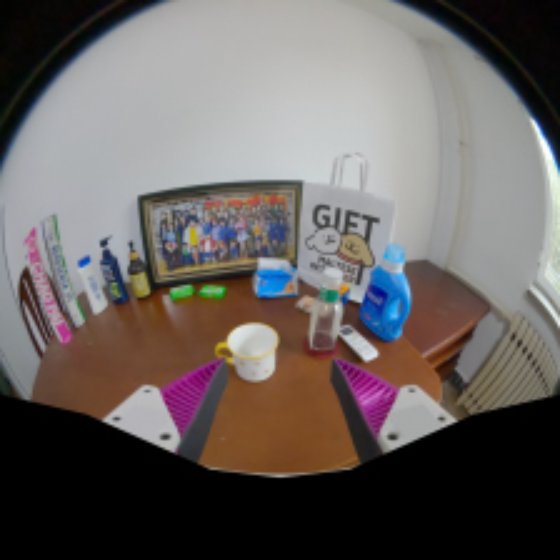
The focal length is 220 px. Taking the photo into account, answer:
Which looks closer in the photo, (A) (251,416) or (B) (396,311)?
(A) (251,416)

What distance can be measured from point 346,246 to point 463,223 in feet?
3.247

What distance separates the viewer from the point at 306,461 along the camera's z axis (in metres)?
0.261

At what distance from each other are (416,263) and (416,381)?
959 mm

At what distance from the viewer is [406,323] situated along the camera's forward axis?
672 millimetres

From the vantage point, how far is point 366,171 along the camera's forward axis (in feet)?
1.708

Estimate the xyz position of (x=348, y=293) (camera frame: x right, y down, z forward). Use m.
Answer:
(0.213, 0.047, 0.667)

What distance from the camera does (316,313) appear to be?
0.431 metres

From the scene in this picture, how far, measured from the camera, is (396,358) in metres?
0.460

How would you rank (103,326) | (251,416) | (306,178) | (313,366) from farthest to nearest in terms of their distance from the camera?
(306,178), (103,326), (313,366), (251,416)

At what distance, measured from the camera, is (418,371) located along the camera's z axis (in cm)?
41.4

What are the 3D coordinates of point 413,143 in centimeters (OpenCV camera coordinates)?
(72.0, -73.5, 84.1)

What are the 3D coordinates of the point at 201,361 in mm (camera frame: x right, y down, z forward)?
(-183, 188, 451)

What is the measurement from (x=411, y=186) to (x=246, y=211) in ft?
2.966

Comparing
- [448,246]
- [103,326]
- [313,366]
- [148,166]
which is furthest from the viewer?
[448,246]

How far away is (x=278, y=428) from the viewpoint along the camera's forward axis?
0.322 m

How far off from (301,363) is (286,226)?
0.524m

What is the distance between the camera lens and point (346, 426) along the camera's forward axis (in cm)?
32.0

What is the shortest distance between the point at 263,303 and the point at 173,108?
2.522 feet

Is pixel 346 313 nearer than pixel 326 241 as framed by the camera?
Yes

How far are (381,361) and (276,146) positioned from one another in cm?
77.7

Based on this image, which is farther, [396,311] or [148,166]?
[148,166]

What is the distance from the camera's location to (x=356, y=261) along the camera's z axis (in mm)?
621
